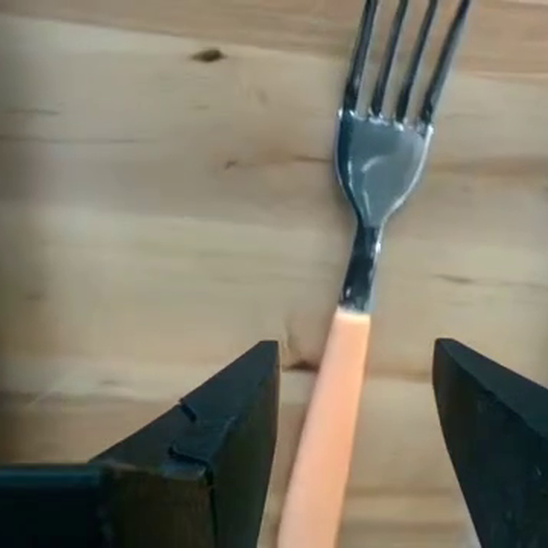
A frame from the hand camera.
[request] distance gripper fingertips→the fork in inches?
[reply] 2.2 in
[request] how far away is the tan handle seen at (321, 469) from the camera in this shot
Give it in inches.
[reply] 6.1 in
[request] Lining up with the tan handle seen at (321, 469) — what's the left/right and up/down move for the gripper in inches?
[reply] left: 0.3 in, down: 2.2 in
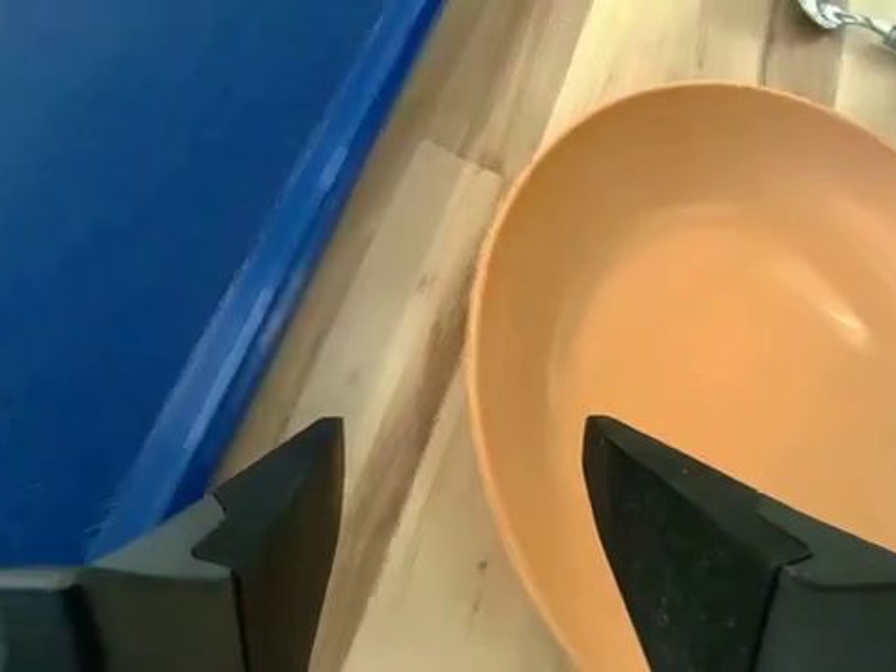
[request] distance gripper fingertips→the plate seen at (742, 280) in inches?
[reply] 7.9 in
